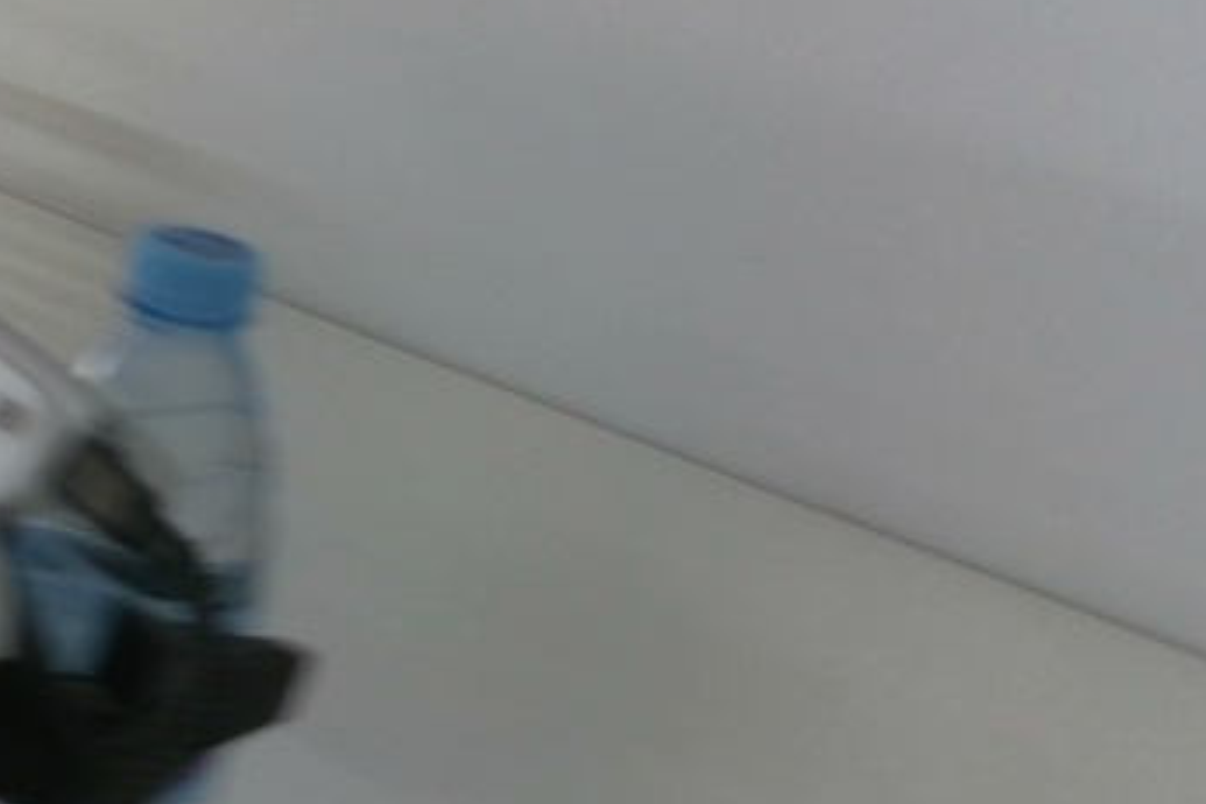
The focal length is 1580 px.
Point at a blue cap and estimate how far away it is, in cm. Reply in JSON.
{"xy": [197, 270], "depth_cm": 34.2}
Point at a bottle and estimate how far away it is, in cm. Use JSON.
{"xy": [173, 368], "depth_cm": 35.8}
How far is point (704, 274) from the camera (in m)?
0.58
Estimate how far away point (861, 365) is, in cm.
57.0
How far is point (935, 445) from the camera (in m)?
0.58
